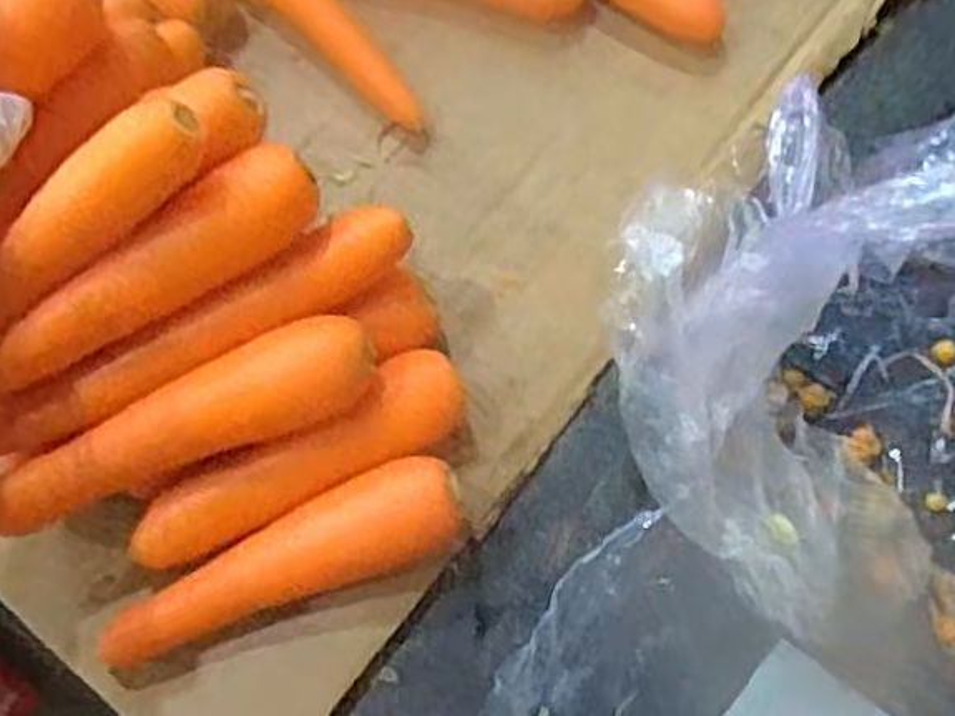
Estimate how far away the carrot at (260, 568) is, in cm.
41.7
